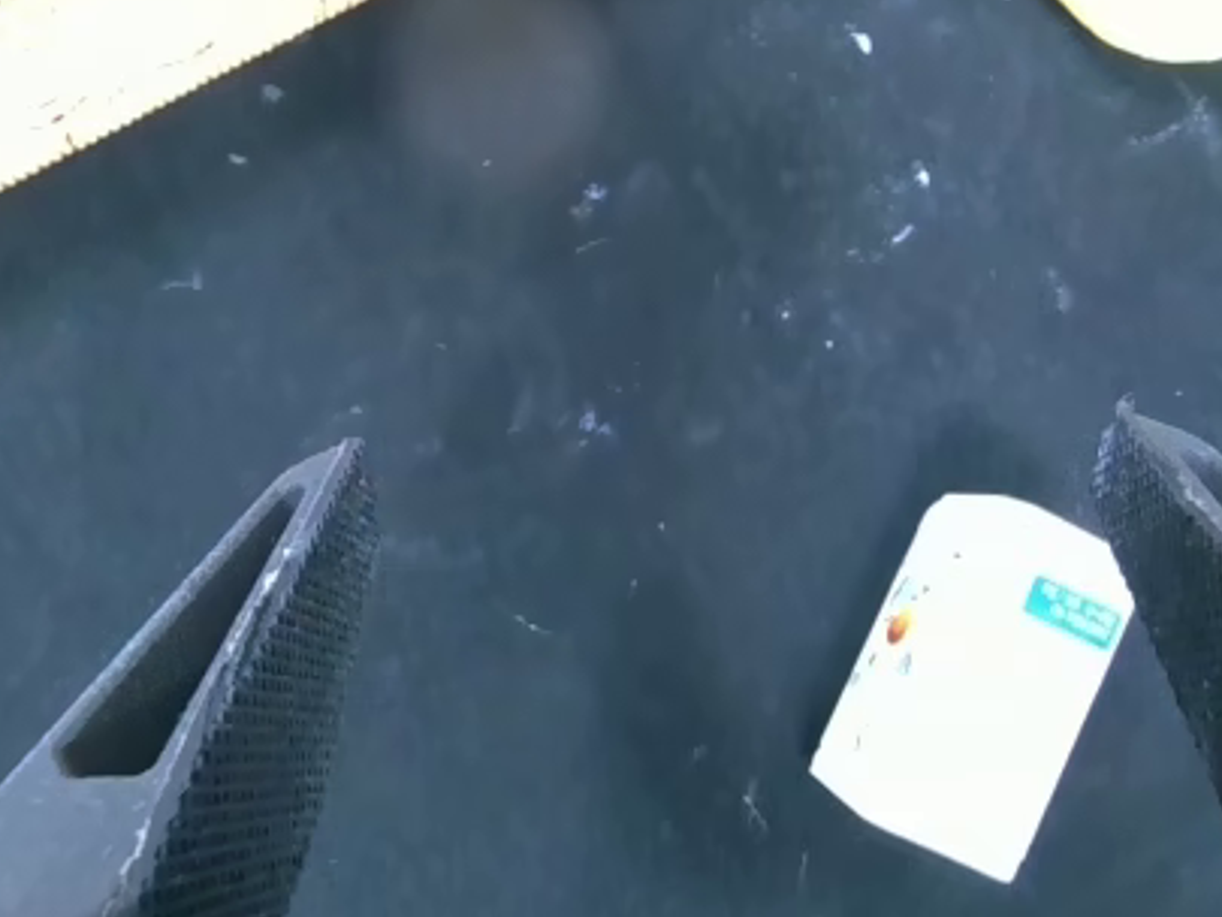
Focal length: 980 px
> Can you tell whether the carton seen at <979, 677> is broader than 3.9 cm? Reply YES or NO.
YES
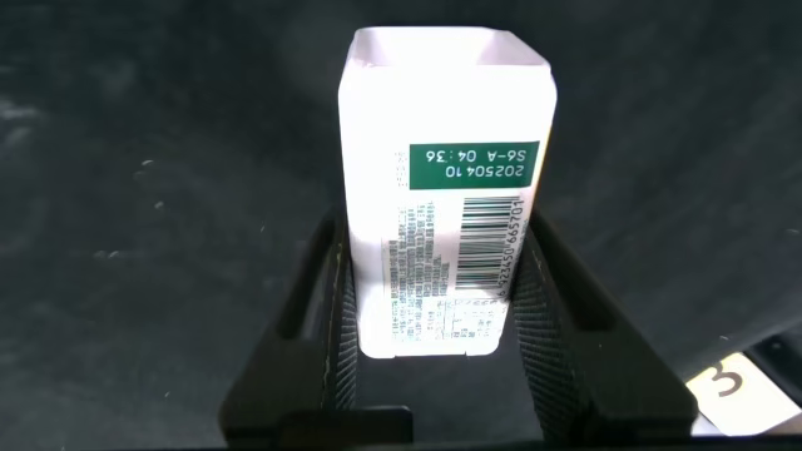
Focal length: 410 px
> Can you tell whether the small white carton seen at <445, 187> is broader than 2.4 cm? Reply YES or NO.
YES
